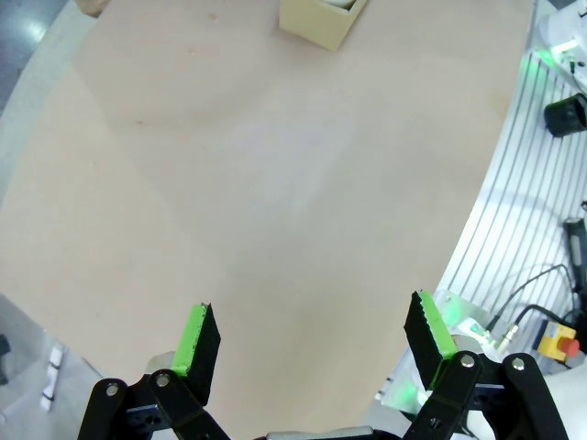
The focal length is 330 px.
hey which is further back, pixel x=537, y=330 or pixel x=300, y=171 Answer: pixel x=537, y=330
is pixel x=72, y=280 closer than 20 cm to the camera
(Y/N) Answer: N
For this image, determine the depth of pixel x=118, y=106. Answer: about 38.6 cm
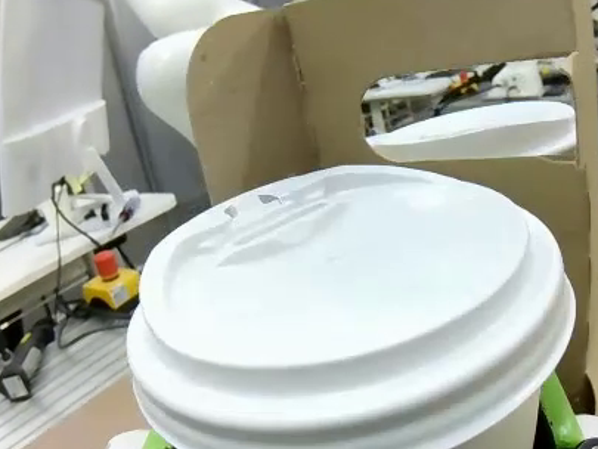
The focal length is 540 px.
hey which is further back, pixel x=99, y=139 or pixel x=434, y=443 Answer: pixel x=99, y=139
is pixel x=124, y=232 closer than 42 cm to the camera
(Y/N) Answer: N
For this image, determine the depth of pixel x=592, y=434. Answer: about 9.1 cm
